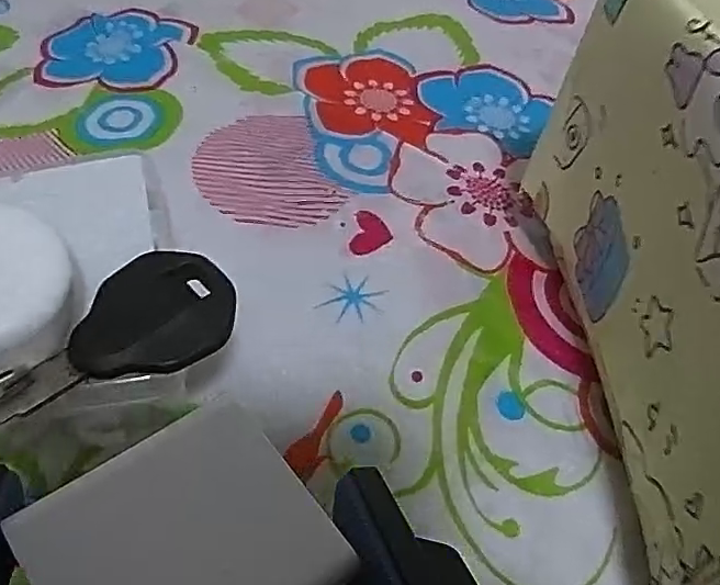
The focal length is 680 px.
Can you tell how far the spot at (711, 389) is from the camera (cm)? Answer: Approx. 12.4 cm
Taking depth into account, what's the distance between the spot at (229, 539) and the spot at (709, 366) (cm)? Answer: Approx. 9.9 cm
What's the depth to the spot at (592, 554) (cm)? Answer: Approx. 15.2 cm
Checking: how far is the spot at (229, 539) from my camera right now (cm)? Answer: Approx. 9.6 cm
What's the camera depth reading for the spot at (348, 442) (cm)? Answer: Approx. 16.5 cm
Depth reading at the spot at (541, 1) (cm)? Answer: Approx. 35.8 cm
